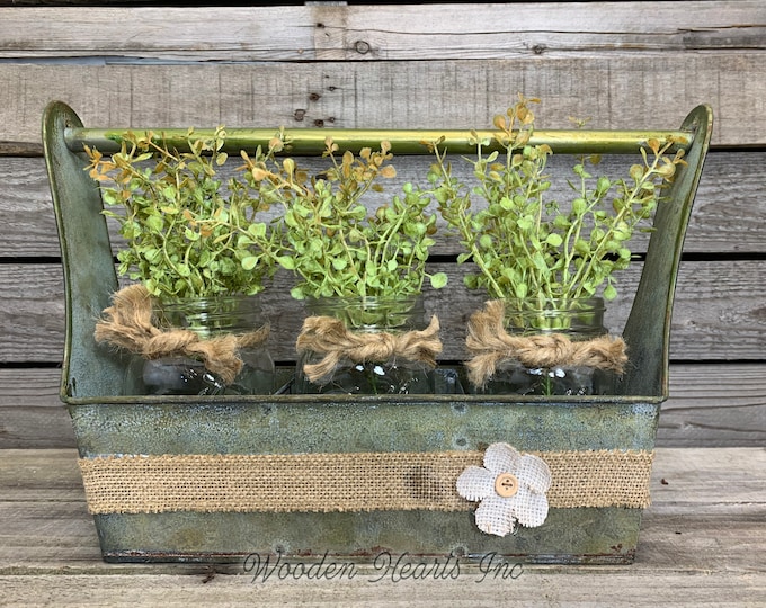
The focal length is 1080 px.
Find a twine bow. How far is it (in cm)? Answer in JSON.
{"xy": [169, 341], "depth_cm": 61.6}
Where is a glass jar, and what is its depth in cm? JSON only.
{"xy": [550, 373], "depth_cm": 63.8}
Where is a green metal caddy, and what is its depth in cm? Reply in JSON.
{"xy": [349, 427], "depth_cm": 61.2}
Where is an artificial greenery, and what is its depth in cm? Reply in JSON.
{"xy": [537, 222], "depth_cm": 65.0}
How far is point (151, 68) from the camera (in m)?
0.841
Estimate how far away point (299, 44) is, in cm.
84.2
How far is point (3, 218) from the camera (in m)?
0.856
